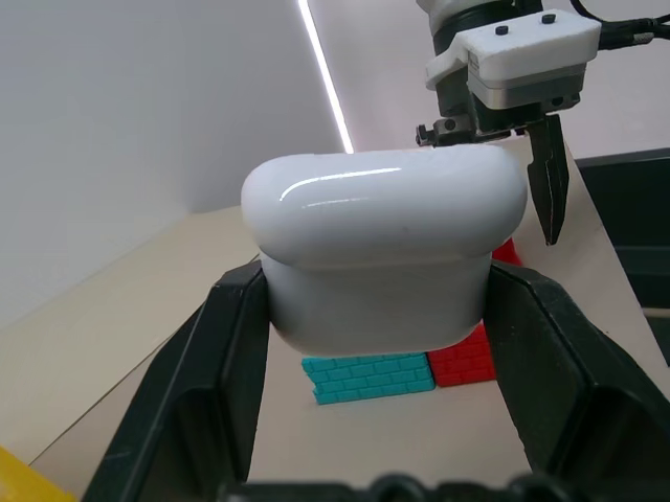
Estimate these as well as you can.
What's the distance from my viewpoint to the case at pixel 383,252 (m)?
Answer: 0.074 meters
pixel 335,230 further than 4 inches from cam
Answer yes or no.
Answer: no
